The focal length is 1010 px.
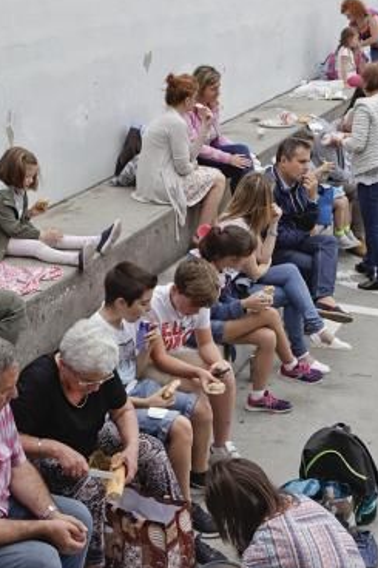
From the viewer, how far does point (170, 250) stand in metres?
7.21

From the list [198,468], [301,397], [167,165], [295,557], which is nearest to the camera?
[295,557]

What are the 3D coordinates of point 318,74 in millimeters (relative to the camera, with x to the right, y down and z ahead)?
(1786, -2877, 13889)

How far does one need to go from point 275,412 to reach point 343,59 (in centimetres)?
814

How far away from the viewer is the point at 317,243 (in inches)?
271

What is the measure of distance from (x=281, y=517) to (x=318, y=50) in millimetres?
11441

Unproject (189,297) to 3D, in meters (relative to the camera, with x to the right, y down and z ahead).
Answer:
(0.00, 0.06, 4.84)

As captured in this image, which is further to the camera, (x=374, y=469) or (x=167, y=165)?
(x=167, y=165)

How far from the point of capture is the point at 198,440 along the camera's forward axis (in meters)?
4.74

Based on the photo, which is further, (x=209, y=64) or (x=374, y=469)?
(x=209, y=64)

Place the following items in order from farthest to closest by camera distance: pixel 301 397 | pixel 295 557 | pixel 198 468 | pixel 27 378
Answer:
pixel 301 397 > pixel 198 468 > pixel 27 378 > pixel 295 557

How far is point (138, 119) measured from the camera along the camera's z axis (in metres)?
8.27

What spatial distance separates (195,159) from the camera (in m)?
7.75

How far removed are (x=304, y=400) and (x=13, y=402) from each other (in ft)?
8.10

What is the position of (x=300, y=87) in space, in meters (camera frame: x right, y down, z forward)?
(1.43, -2.53, 13.00)

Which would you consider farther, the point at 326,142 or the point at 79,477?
the point at 326,142

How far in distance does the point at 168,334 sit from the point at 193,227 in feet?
8.95

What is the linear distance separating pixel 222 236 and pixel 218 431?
1.04 metres

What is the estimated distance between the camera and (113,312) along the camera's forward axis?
4.46m

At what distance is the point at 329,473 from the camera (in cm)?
448

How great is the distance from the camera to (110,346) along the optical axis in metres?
3.82

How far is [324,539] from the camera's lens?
11.1ft

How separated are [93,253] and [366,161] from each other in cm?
257
